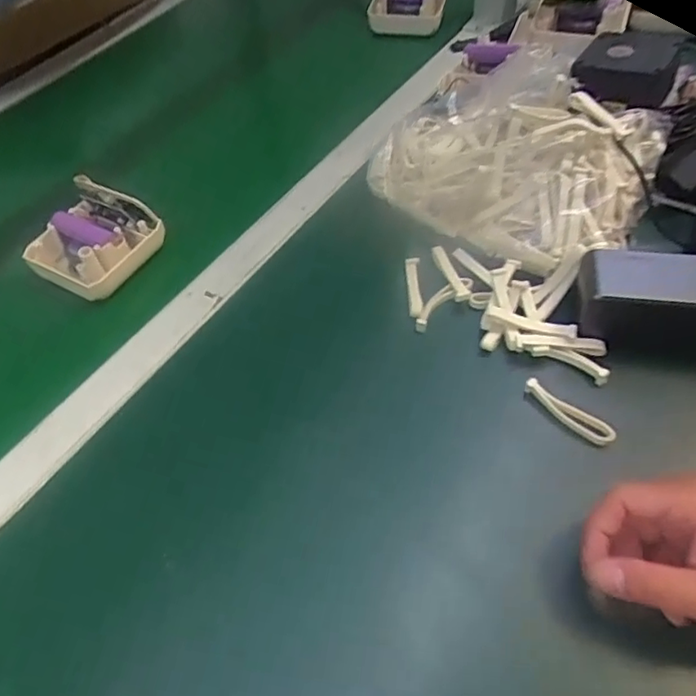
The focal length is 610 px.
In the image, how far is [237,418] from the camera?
0.551m

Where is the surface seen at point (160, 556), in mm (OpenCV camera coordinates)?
(-175, 194, 572)

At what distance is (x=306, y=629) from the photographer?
0.607 m

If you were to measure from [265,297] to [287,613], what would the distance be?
1.024 ft

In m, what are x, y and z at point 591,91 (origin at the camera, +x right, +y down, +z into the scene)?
(0.217, -0.229, 0.548)

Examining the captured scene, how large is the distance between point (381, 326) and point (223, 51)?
678mm

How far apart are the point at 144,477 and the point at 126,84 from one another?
1.825 feet

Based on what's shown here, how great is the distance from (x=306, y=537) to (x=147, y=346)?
25.1 centimetres

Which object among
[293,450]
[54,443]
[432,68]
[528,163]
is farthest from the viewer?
[432,68]

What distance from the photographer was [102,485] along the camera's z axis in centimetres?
54.0

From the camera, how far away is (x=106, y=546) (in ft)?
1.816

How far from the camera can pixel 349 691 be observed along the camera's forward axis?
60.6 centimetres

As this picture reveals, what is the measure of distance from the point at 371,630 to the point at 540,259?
15.56 inches

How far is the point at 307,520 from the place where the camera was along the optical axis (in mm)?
602

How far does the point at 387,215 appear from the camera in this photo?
1.790ft

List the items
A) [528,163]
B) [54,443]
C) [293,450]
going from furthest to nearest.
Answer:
[293,450]
[528,163]
[54,443]

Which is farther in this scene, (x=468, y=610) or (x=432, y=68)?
(x=432, y=68)

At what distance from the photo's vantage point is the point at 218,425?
0.551 meters

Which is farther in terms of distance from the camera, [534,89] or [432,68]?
[432,68]

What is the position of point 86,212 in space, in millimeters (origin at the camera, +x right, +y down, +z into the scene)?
(-236, -122, 546)

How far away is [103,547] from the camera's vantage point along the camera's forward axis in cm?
55.3

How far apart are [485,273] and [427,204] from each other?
0.088 meters

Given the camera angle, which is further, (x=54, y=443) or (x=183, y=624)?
(x=183, y=624)
